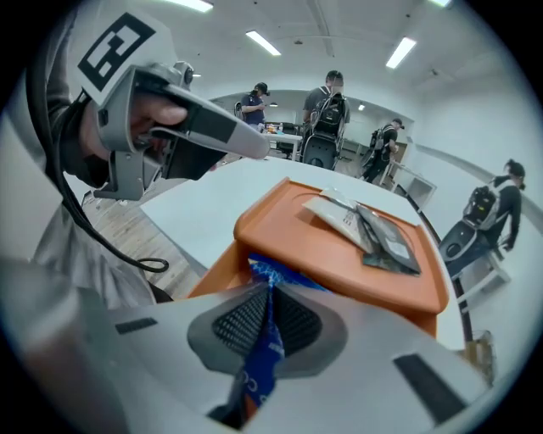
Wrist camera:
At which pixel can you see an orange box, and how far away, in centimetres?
column 340, row 253, 10.8 cm

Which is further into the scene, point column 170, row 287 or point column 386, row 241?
point column 170, row 287

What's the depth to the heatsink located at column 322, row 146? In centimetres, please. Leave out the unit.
Not in frame.

